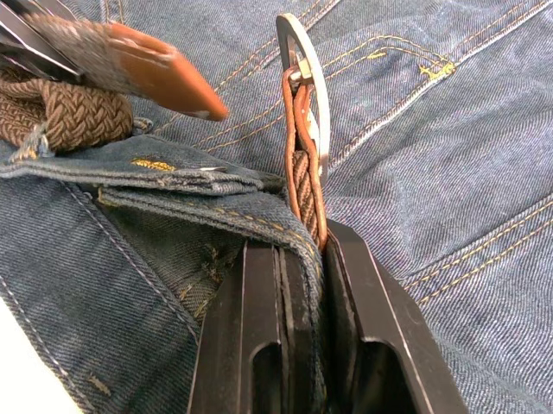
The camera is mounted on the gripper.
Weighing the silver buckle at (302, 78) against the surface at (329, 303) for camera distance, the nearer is the surface at (329, 303).
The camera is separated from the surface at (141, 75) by 3.8 inches.
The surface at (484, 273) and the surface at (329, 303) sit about 3.5 inches from each other.
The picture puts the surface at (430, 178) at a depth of 5.6 inches.
